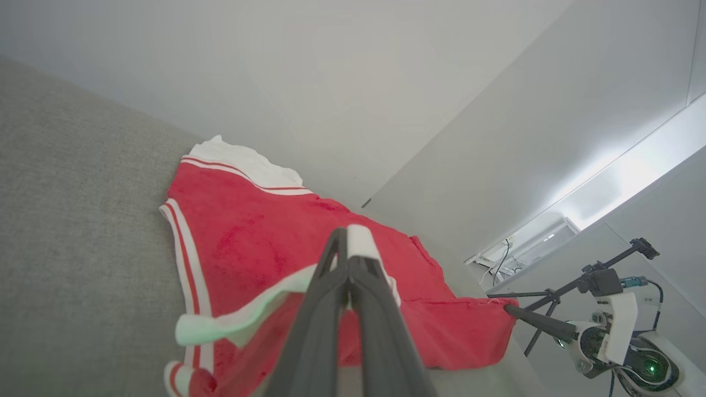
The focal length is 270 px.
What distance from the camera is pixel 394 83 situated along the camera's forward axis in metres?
0.53

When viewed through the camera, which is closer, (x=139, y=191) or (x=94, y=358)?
(x=94, y=358)

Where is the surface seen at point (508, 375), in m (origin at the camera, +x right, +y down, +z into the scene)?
(0.237, 0.278, 0.396)

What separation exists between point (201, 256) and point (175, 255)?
1.7cm

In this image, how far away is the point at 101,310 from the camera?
0.14 meters

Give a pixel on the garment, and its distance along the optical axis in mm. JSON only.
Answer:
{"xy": [249, 242], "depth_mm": 241}

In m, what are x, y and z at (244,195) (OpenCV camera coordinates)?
(-0.111, 0.005, 0.283)

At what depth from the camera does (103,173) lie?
7.92 inches

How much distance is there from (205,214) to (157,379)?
0.12 m

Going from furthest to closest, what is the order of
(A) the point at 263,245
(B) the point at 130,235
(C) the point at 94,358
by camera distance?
(A) the point at 263,245 → (B) the point at 130,235 → (C) the point at 94,358

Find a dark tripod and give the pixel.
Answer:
[566, 289]

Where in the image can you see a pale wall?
[330, 82]

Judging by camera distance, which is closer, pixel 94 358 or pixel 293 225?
pixel 94 358

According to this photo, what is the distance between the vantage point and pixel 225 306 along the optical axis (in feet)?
0.63

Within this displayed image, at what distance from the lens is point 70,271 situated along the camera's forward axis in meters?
0.15

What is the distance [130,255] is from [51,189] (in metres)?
0.07

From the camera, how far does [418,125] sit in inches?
24.98

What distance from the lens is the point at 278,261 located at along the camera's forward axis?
0.25 m

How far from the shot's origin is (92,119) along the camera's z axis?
0.757ft

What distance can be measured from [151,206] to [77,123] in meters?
0.10
